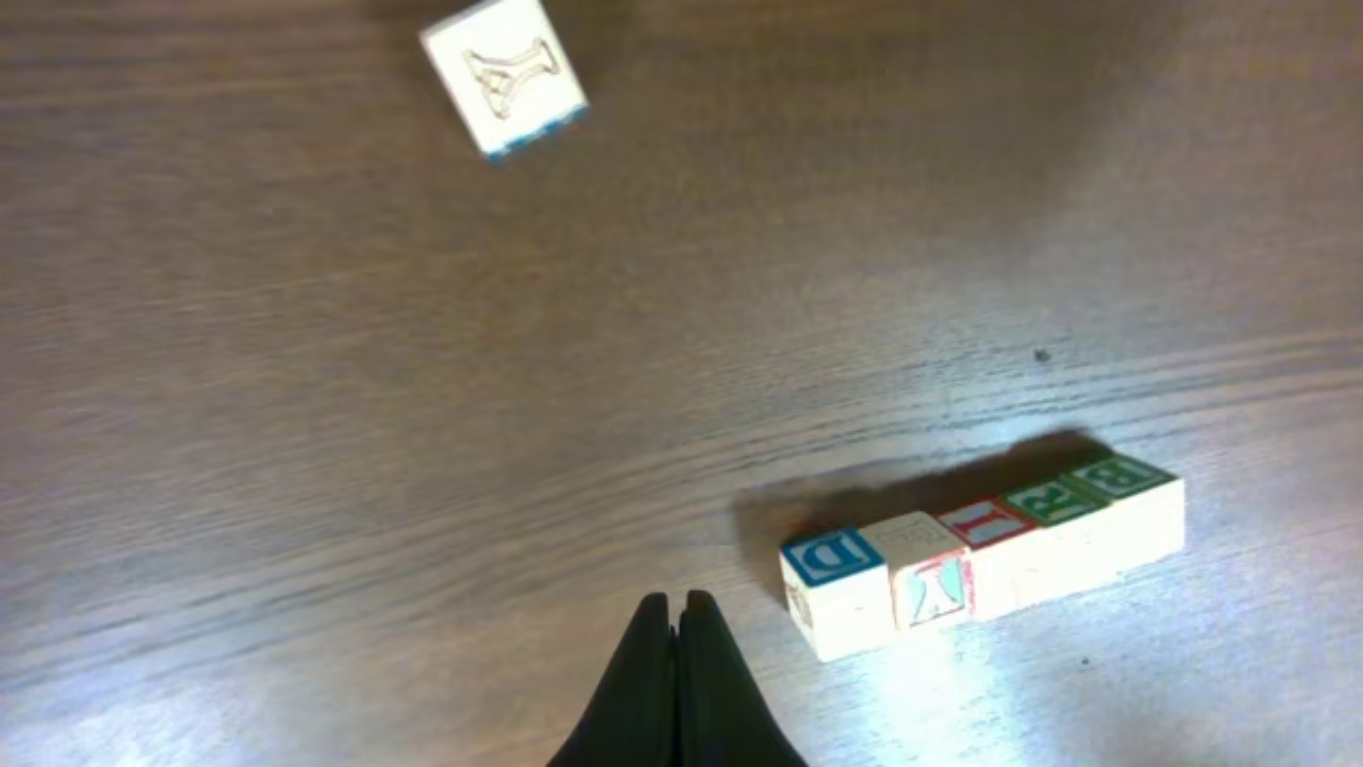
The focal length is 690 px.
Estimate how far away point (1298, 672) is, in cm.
34.6
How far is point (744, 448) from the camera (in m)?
0.246
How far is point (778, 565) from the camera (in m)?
0.262
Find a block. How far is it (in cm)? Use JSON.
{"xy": [495, 50], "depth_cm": 17.1}
